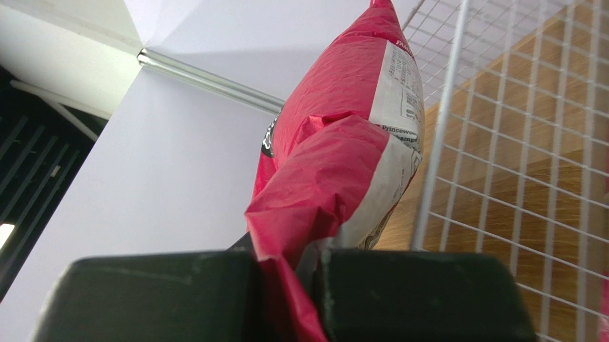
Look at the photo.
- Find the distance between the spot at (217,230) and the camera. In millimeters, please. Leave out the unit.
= 657
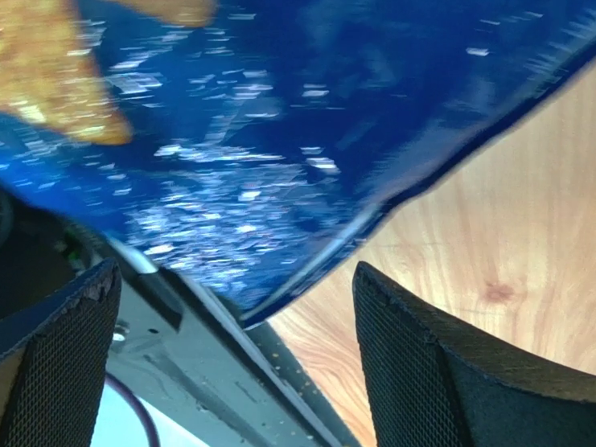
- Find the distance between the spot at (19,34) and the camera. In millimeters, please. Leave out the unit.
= 102
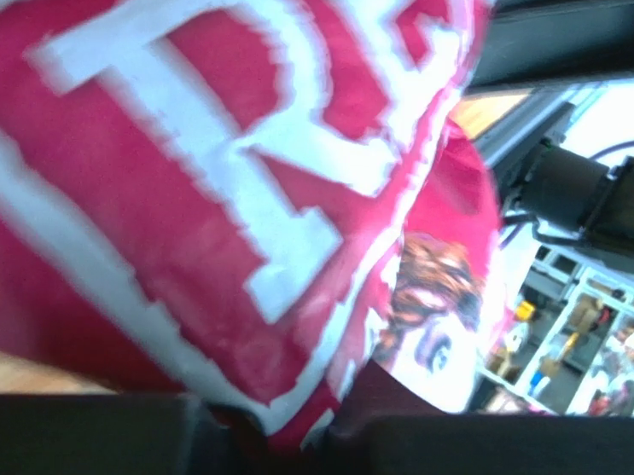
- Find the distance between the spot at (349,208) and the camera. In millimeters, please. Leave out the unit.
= 88
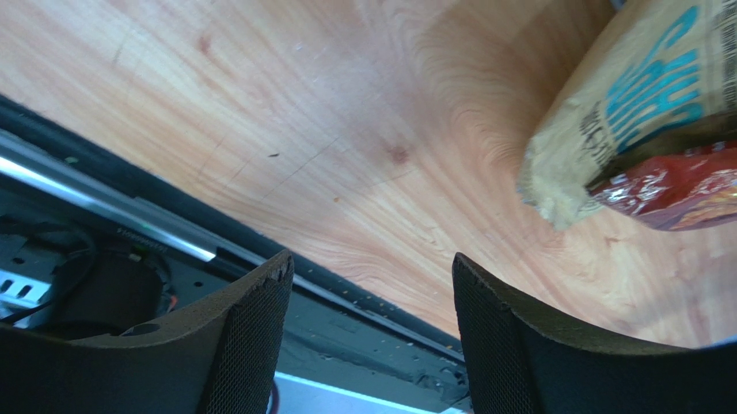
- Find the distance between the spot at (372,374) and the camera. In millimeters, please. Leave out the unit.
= 466
